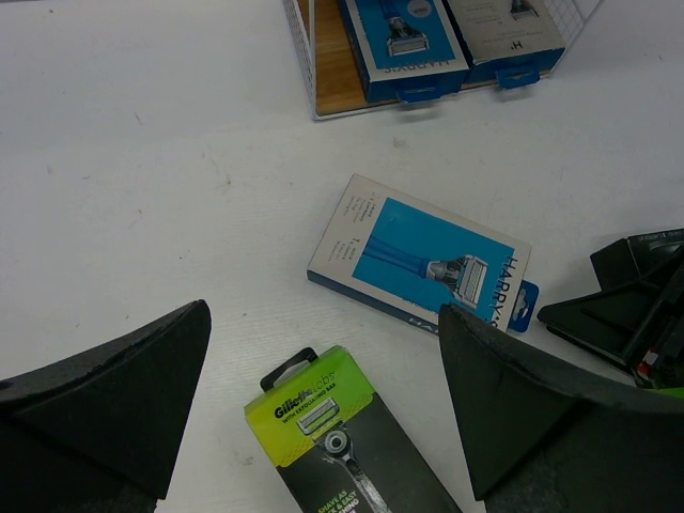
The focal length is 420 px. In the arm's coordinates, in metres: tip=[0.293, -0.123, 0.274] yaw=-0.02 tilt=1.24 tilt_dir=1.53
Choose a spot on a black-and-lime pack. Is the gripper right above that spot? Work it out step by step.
Black-and-lime pack: pixel (340, 451)
Spot straight below the gripper: (323, 369)
Offset right in the image: about 0.014 m
Offset up in the image: about -0.062 m
Image right, in the arm's axes = (cos(yaw), sin(yaw)) = (cos(-0.02), sin(-0.02)) = (1.000, -0.020)
Image up, in the arm's axes = (-sin(yaw), cos(yaw)) = (0.020, 1.000)
Move = offset right * image right + offset up * image up = 0.014 * (1.000, -0.020) + (-0.062) * (0.020, 1.000) = (0.013, -0.062) m
Target = tip + move = (0.293, -0.123) + (0.013, -0.062) = (0.306, -0.185) m
Length of the move = sqrt(0.013^2 + (-0.062)^2) = 0.063 m
Lined up (within 0.02 m)? 0.063 >= 0.02, so no
